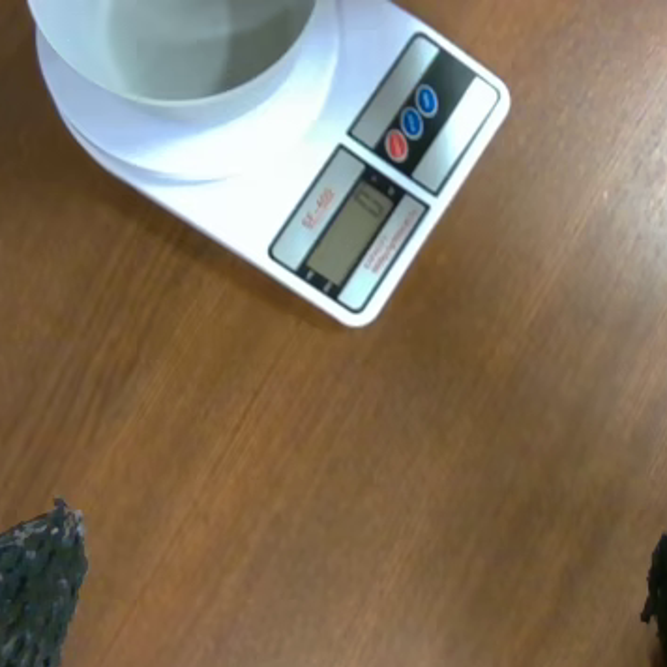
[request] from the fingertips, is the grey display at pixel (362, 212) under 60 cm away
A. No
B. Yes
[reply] B
